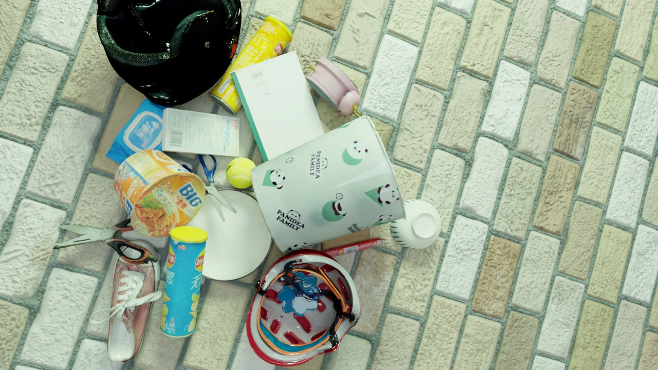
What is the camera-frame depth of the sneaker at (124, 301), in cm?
92.2
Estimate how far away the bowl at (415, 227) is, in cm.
106.9
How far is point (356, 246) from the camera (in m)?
1.03
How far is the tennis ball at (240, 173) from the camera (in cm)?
99.1
